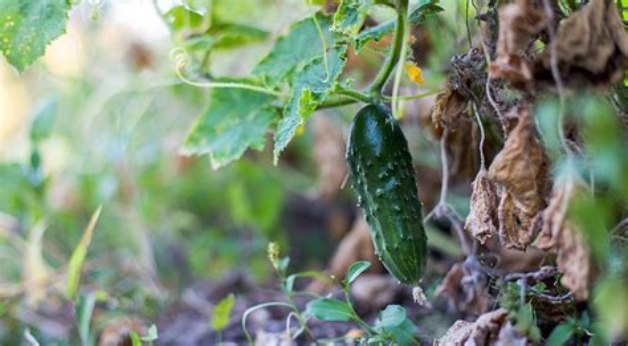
Input: As seen in the photo, which lies farther from the camera: the surface at [559, 223] or the hanging cucumber at [387, 192]?
Output: hanging cucumber at [387, 192]
Input: how far apart the fallen dry leaf at [520, 182] and the hanging cucumber at [387, 192]
Use millimeters.
Output: 109
Input: How far away from the viewer does the large green leaf at [309, 94] sit, in millimeters?
Output: 723
Input: Looking at this photo, what's the depth of the surface at [529, 108], in millimeters?
Output: 664
